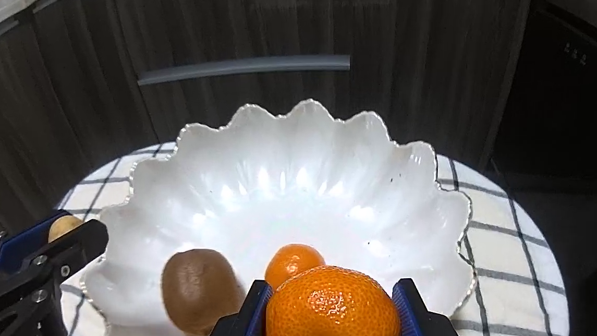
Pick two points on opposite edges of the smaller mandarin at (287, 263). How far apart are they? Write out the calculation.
Actual size ≈ 3.9 cm
Endpoints: (264, 275), (315, 249)
Size in the image = √((315 - 264)² + (275 - 249)²) = 57 px
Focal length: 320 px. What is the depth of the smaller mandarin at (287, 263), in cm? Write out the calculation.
Depth = focal length · actual size / size in the image = 320 · 3.9 / 57 = 21.9 cm
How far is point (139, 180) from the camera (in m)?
0.255
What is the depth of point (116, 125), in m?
0.841
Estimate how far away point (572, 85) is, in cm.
42.6
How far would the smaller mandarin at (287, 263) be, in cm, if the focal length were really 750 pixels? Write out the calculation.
Depth = focal length · actual size / size in the image = 750 · 3.9 / 57 = 51.3 cm
